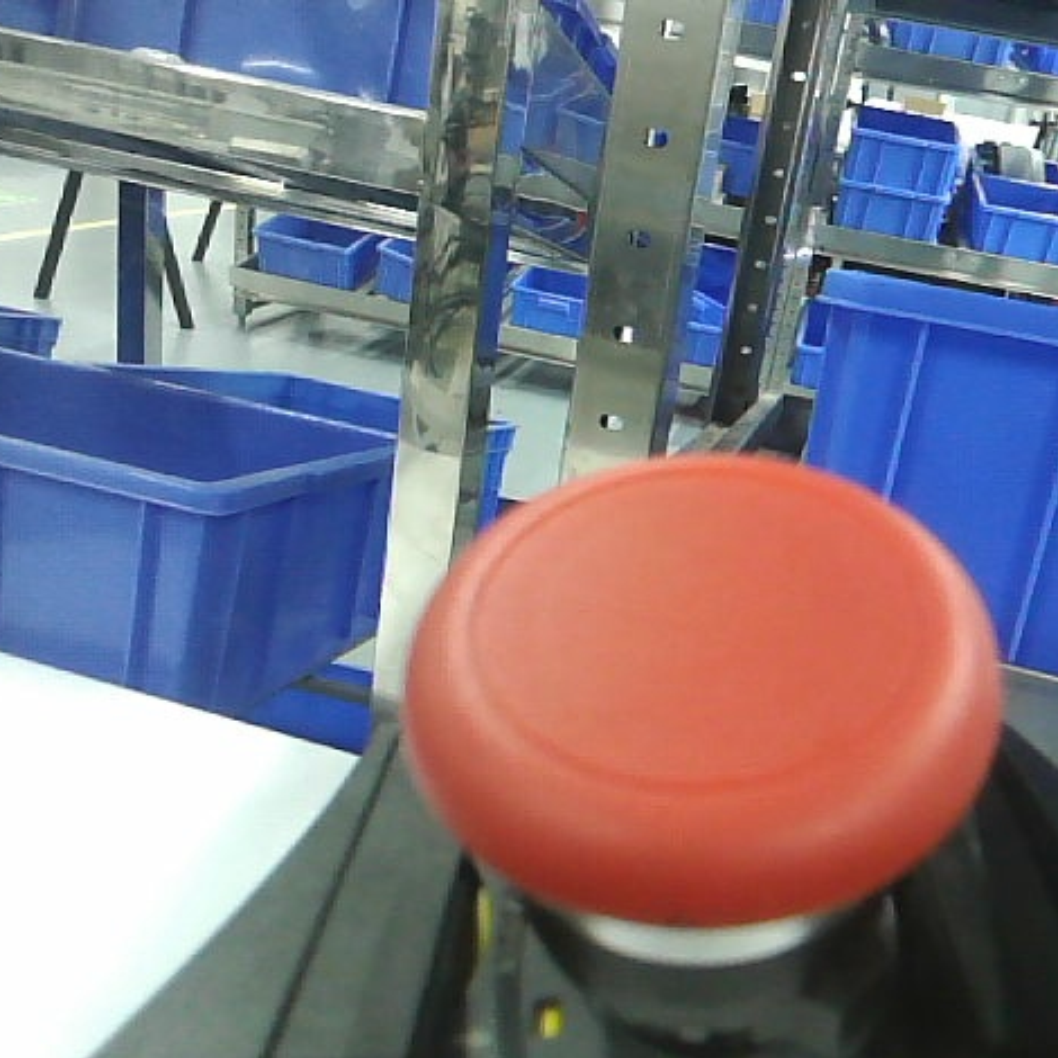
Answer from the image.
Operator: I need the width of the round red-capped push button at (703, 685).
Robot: Around 0.042 m
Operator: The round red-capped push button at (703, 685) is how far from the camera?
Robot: Around 0.077 m
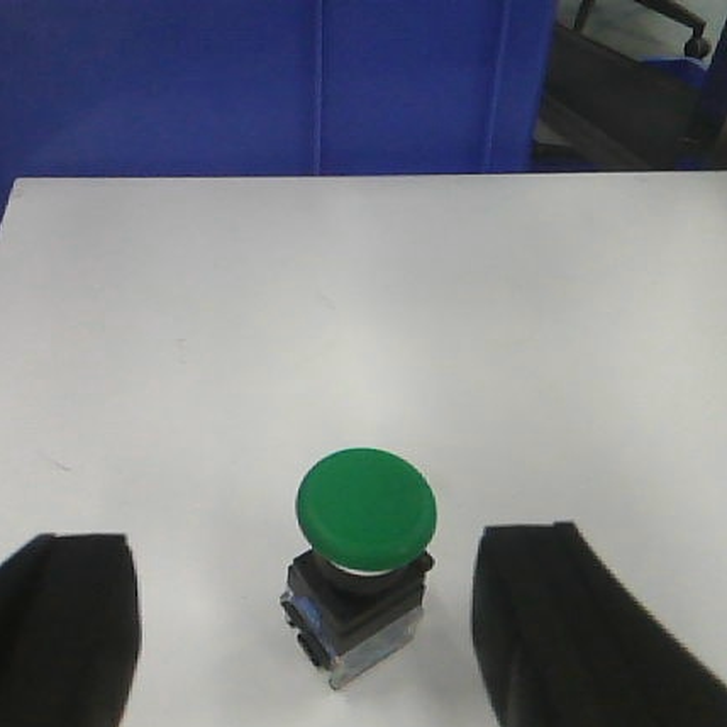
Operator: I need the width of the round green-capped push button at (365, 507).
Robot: Around 0.036 m
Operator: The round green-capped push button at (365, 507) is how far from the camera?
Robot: Around 0.218 m
